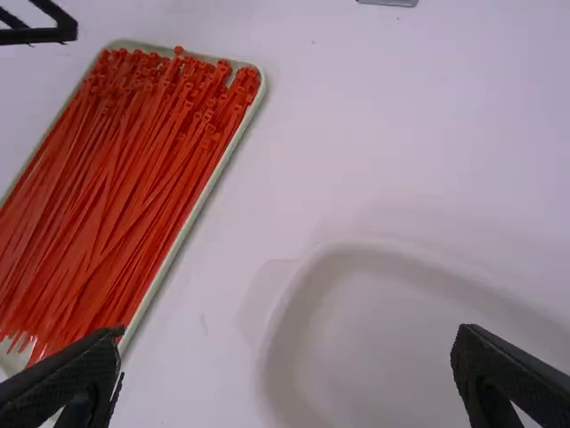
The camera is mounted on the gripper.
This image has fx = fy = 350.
From the camera's point of view, is the spot at (519, 301) more than 8 cm away?
Answer: yes
Tell me which of the spot at (203, 316) and the spot at (355, 349) sits nearer to the lens.
Answer: the spot at (355, 349)
What's the spatial distance between the spot at (519, 301) and the spot at (208, 253)? Measure in cm.
Answer: 23.4 cm
Which of the spot at (208, 253) or the spot at (311, 325) is the shorter distance from the camera?
Answer: the spot at (311, 325)
